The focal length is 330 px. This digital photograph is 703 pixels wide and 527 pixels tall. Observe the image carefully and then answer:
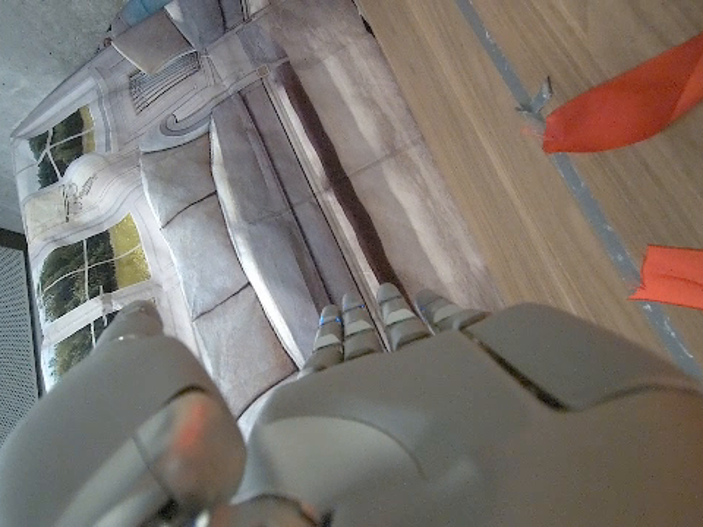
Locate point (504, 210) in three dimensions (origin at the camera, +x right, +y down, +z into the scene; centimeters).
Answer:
(17.9, -5.9, 42.9)

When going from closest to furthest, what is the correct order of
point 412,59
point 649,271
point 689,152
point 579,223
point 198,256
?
point 689,152 → point 649,271 → point 579,223 → point 412,59 → point 198,256

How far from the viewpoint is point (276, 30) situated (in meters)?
0.720

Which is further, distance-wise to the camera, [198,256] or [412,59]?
[198,256]

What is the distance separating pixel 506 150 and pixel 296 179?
0.357 m

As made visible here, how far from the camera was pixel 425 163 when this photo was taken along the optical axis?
60.1 cm

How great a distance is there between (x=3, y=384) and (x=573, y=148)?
5.435ft

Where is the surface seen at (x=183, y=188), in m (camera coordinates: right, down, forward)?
(-0.341, -0.141, 0.618)

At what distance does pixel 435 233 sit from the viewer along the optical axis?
0.571m

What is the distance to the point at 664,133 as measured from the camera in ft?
0.708

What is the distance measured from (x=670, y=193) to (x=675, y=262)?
0.042 meters

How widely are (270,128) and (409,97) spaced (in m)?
0.268

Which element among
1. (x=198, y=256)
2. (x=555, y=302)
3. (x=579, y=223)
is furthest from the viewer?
(x=198, y=256)

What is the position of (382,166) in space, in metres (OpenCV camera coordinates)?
(0.051, -0.160, 0.605)

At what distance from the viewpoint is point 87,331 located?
0.560 meters

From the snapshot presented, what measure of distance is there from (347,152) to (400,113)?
0.380ft

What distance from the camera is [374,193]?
59.3 cm

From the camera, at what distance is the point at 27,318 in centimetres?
111.1

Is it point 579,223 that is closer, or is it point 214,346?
point 579,223

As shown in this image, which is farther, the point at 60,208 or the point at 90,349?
the point at 60,208

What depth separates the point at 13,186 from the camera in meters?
1.023

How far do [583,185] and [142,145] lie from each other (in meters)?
0.786

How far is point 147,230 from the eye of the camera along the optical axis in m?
0.632
